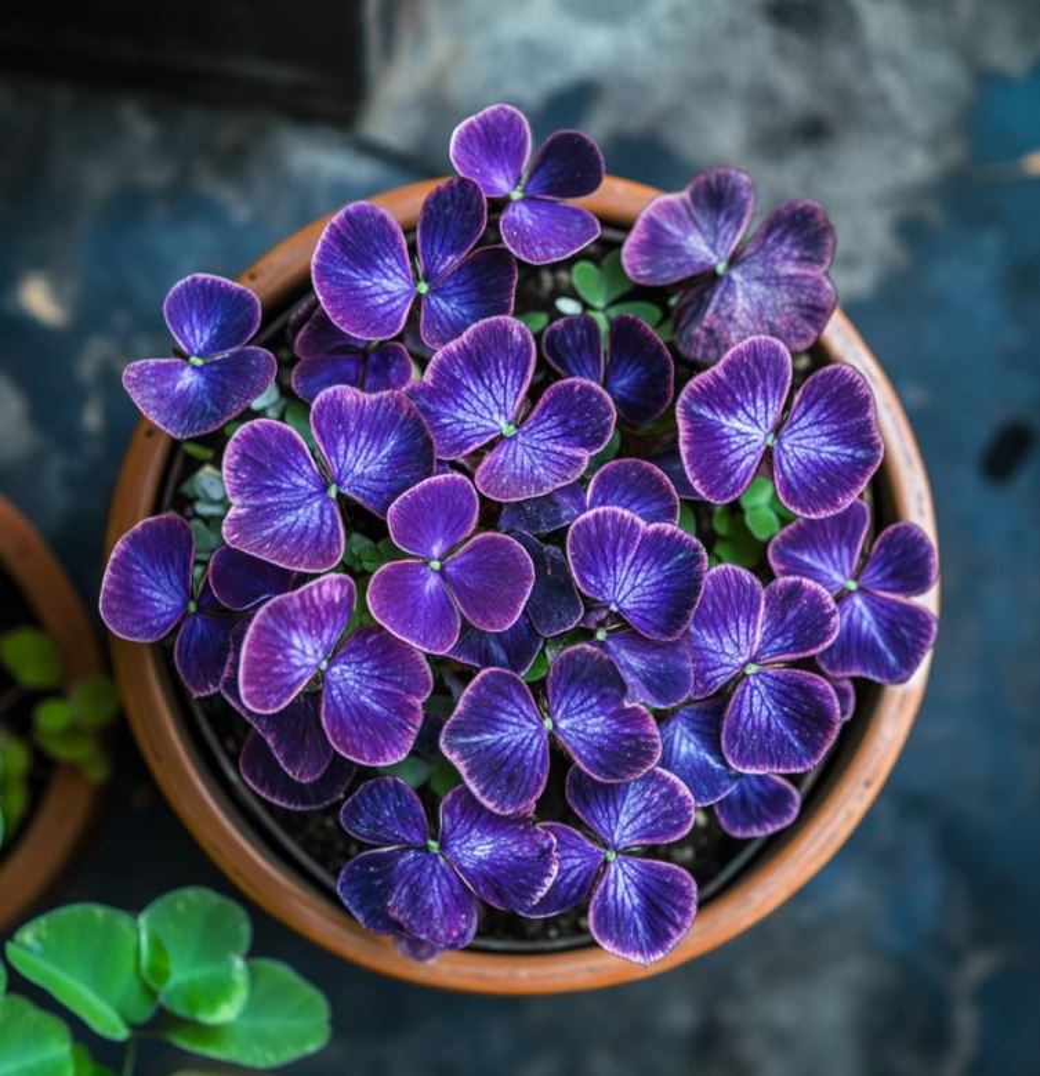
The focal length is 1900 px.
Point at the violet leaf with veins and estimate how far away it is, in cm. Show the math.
Location: (526, 732)
Endpoints: (441, 749), (648, 713)
Apparent size = √((648 - 441)² + (749 - 713)²) = 210 px
Actual size ≈ 4.8 cm
Depth = focal length · actual size / apparent size = 1900 · 4.8 / 210 = 43.4 cm
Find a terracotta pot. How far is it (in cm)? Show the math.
Location: (578, 964)
Endpoints: (129, 716), (916, 702)
Apparent size = √((916 - 129)² + (716 - 702)²) = 787 px
Actual size ≈ 21.1 cm
Depth = focal length · actual size / apparent size = 1900 · 21.1 / 787 = 50.9 cm
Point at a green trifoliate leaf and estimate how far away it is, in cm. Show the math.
Location: (261, 1022)
Endpoints: (174, 1044), (328, 1003)
Apparent size = √((328 - 174)² + (1044 - 1003)²) = 159 px
Actual size ≈ 4.1 cm
Depth = focal length · actual size / apparent size = 1900 · 4.1 / 159 = 49.0 cm
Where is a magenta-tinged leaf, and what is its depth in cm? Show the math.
Location: (732, 416)
Endpoints: (700, 493), (765, 337)
Apparent size = √((765 - 700)² + (493 - 337)²) = 169 px
Actual size ≈ 3.9 cm
Depth = focal length · actual size / apparent size = 1900 · 3.9 / 169 = 43.8 cm
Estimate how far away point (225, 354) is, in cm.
45.0
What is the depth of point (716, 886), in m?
0.525
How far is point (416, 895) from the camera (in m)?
0.449
